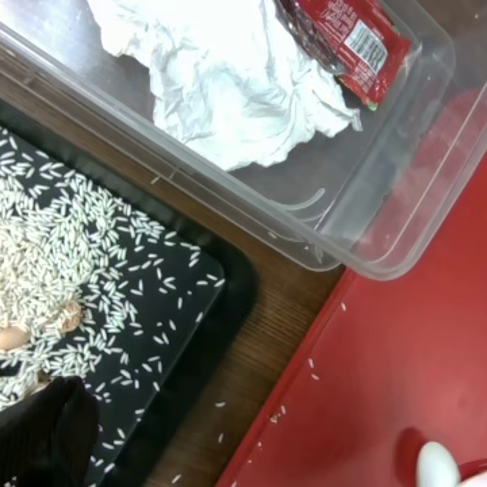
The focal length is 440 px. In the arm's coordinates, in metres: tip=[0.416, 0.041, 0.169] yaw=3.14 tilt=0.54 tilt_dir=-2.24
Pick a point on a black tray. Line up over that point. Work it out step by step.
Black tray: pixel (207, 317)
Spot straight below the gripper: (200, 288)
Error right in the image: about 0.004 m
Error up in the image: about -0.017 m
Image right, in the arm's axes = (cos(yaw), sin(yaw)) = (cos(3.14), sin(3.14)) = (-1.000, 0.002)
Image up, in the arm's axes = (-sin(yaw), cos(yaw)) = (-0.002, -1.000)
Move = error right * image right + error up * image up = 0.004 * (-1.000, 0.002) + (-0.017) * (-0.002, -1.000) = (-0.004, 0.017) m
Target = tip + move = (0.416, 0.041) + (-0.004, 0.017) = (0.412, 0.058) m
Length of the move = sqrt((-0.004)^2 + 0.017^2) = 0.017 m
Already lined up (within 0.02 m)? 0.017 < 0.02, so yes
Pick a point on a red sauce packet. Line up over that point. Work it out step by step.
Red sauce packet: pixel (369, 46)
Spot straight below the gripper: (200, 288)
Error right in the image: about 0.100 m
Error up in the image: about 0.150 m
Image right, in the arm's axes = (cos(yaw), sin(yaw)) = (cos(3.14), sin(3.14)) = (-1.000, 0.002)
Image up, in the arm's axes = (-sin(yaw), cos(yaw)) = (-0.002, -1.000)
Move = error right * image right + error up * image up = 0.100 * (-1.000, 0.002) + 0.150 * (-0.002, -1.000) = (-0.100, -0.150) m
Target = tip + move = (0.416, 0.041) + (-0.100, -0.150) = (0.316, -0.109) m
Length of the move = sqrt((-0.100)^2 + (-0.150)^2) = 0.180 m
Already lined up (within 0.02 m)? 0.180 >= 0.02, so no
